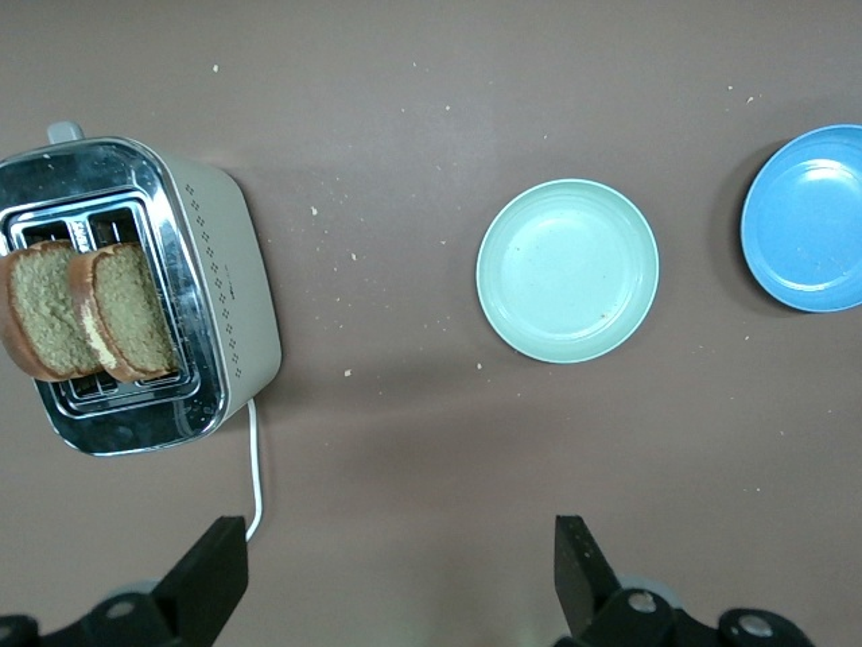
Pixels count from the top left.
What lateral direction in this image must the slice travel to become aligned with the gripper? right
what's the camera-frame offset from the slice at pixel (115, 297) to the toaster at pixel (97, 192) (left/right, up/down, forward/back)? 0.019 m to the left / 0.080 m up / 0.008 m forward
